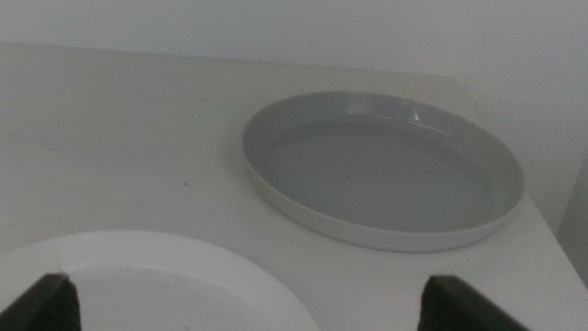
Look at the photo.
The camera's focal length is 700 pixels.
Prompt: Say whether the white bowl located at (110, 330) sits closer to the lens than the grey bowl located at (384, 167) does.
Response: yep

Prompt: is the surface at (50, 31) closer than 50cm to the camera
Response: nope

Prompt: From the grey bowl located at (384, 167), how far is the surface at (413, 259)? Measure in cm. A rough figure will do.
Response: 10cm

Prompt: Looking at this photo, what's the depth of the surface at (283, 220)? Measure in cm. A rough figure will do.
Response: 44cm

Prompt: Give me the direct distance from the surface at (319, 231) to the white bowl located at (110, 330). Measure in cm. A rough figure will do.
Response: 15cm

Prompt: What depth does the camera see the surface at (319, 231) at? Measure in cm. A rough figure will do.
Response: 43cm

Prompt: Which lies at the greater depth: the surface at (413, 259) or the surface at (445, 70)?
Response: the surface at (445, 70)

